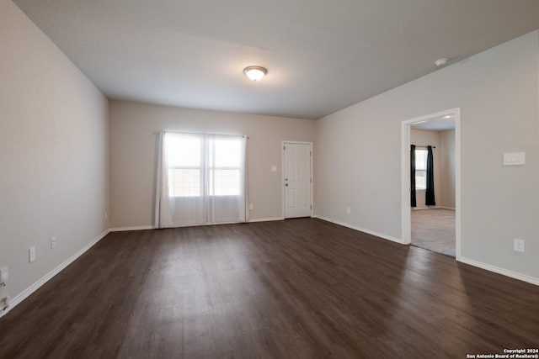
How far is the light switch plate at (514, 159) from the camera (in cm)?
254.1
